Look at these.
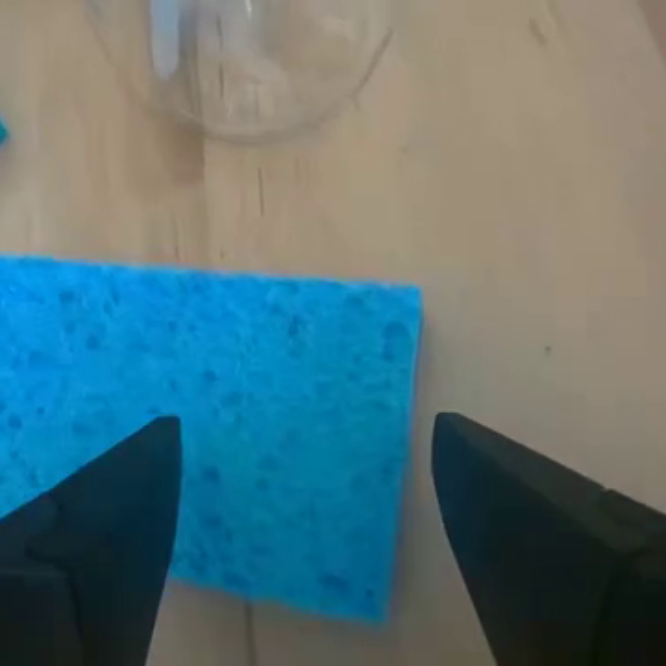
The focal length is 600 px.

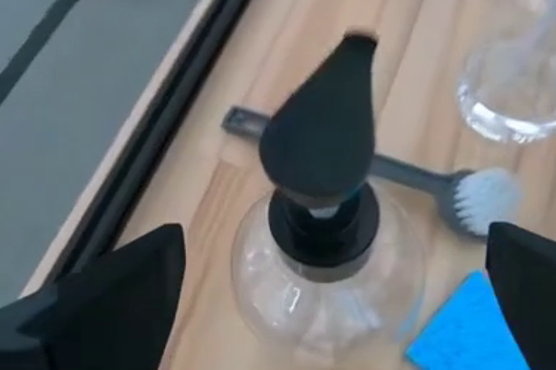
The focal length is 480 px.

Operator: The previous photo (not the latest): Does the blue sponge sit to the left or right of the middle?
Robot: left
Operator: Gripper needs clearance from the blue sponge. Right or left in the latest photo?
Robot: left
